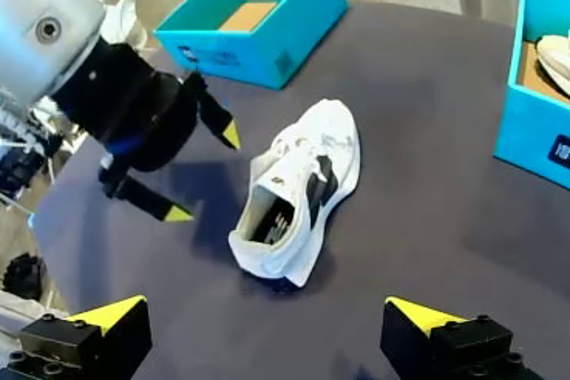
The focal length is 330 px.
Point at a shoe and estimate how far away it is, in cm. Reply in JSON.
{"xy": [292, 193], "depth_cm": 38.0}
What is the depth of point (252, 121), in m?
0.611
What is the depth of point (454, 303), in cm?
32.4
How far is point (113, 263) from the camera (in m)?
0.589
